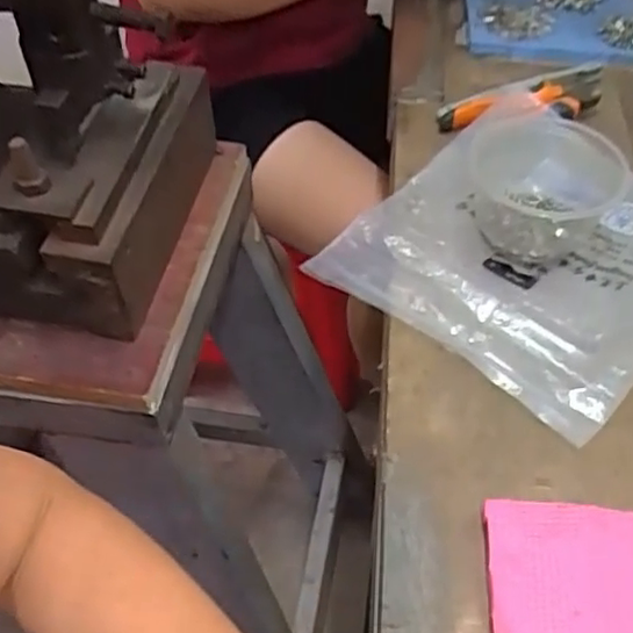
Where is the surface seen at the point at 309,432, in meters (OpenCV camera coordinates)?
(-0.009, 0.171, 1.062)

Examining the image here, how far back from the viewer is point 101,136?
566 millimetres

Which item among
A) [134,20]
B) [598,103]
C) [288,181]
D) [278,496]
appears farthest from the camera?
[278,496]

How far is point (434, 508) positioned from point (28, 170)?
0.325m

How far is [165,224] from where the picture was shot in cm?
73.6

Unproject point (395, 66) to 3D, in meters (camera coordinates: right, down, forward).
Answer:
(0.074, -0.221, 0.704)

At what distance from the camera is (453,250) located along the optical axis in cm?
56.3

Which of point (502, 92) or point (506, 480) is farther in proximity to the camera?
point (502, 92)

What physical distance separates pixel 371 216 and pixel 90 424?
0.263m

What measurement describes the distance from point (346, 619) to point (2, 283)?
754 millimetres

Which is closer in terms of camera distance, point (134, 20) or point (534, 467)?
point (534, 467)

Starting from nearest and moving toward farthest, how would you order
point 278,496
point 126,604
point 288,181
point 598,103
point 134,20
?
point 126,604
point 134,20
point 598,103
point 288,181
point 278,496

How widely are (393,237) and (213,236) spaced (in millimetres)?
152

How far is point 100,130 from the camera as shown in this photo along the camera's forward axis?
1.867 ft

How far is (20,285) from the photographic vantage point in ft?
1.748

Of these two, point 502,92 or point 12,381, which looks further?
point 502,92

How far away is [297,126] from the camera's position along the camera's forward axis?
827 mm

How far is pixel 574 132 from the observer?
57.5cm

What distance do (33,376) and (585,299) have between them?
0.394m

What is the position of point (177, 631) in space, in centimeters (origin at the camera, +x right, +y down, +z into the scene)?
(-6.3, 14.2, 32.0)

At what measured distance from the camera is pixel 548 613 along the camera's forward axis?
35.6cm

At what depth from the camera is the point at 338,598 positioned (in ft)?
3.516

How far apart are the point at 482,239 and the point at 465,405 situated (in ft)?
0.517
